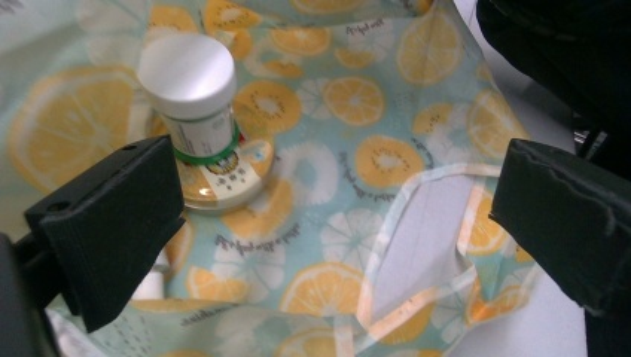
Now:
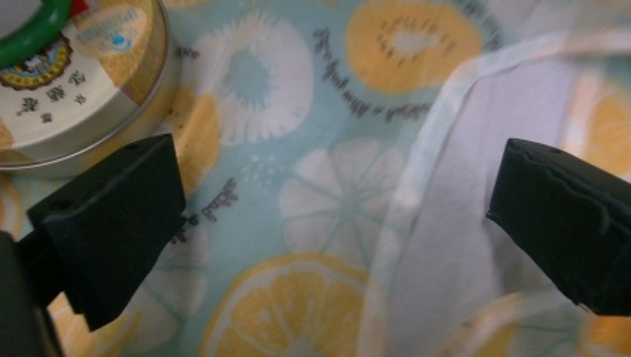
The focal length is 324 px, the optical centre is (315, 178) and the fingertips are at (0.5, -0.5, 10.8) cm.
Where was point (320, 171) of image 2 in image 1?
[340, 223]
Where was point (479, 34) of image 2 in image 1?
[423, 160]
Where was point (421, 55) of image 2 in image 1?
[393, 169]
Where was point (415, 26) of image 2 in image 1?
[390, 153]
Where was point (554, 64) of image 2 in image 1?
[461, 178]
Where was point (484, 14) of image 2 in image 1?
[425, 150]
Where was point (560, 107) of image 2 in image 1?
[464, 201]
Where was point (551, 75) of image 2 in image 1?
[459, 183]
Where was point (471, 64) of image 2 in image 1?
[418, 175]
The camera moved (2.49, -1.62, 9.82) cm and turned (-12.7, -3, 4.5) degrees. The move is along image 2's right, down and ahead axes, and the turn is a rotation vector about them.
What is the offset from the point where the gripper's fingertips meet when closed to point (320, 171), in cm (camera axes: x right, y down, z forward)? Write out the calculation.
Match in image 1: (340, 223)
Lens distortion: small
Without the rotation = (340, 223) rotated by (12.7, 3, -4.5) degrees = (358, 148)
Disparity in x = 358 - 320 = 38 px
Pixels from centre = 358 - 315 = 43 px
Depth = (focal length * move right - pixels from centre * move ahead) / disparity = (324 * 2.49 - 43 * 9.82) / 38 = (806.76 - 422.26) / 38 = 384.5 / 38 = 10.1 cm
Right of the camera = (x - centre x) * depth / focal length = (320 - 315) * 10.1 / 324 = 0.2 cm
Down from the camera = (y - centre y) * depth / focal length = (171 - 178) * 10.1 / 324 = -0.2 cm
From the fingertips = (right, down, depth) - fingertips = (0.2, -0.2, 10.1) - (0.5, -0.5, 10.8) = (-0.3, 0.3, -0.7) cm
Between the fingers? yes
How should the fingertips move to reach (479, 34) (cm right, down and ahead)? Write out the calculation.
Match in image 1: (423, 160)
Lens distortion: small
Without the rotation = (423, 160) rotated by (12.7, 3, -4.5) degrees = (442, 75)
Disparity in y = 75 - 34 = 41 px
Pixels from centre = 75 - 178 = -103 px
Depth = (focal length * move down - pixels from centre * move ahead) / disparity = (324 * (-1.62) - (-103) * 9.82) / 41 = (-524.88 - (-1011.46)) / 41 = 486.58 / 41 = 11.9 cm
Right of the camera = (x - centre x) * depth / focal length = (479 - 315) * 11.9 / 324 = 6.0 cm
Down from the camera = (y - centre y) * depth / focal length = (34 - 178) * 11.9 / 324 = -5.3 cm
From the fingertips = (right, down, depth) - fingertips = (6.0, -5.3, 11.9) - (0.5, -0.5, 10.8) = (5.5, -4.8, 1.1) cm
Between the fingers? no
